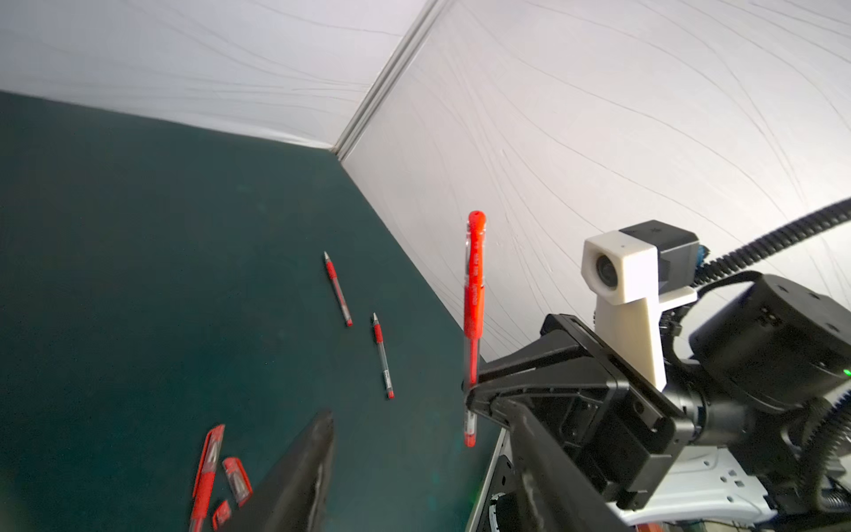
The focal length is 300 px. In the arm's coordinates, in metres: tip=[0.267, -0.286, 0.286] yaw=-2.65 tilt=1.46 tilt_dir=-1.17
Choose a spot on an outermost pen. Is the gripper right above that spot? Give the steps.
Outermost pen: pixel (329, 264)
Spot straight below the gripper: below the image
Offset right in the image ~ 0.013 m
Offset up in the image ~ 0.355 m
Image right, in the arm's axes = (cos(yaw), sin(yaw)) = (cos(-2.65), sin(-2.65)) = (-0.882, -0.472)
Image up, in the arm's axes = (-sin(yaw), cos(yaw)) = (0.472, -0.882)
Move = offset right * image right + offset up * image up = 0.013 * (-0.882, -0.472) + 0.355 * (0.472, -0.882) = (0.156, -0.319) m
New position = tip + move = (0.267, -0.286) + (0.156, -0.319) = (0.423, -0.605) m
Distance to move = sqrt(0.156**2 + (-0.319)**2) = 0.355 m
Lined up (within 0.02 m)? 0.355 >= 0.02, so no
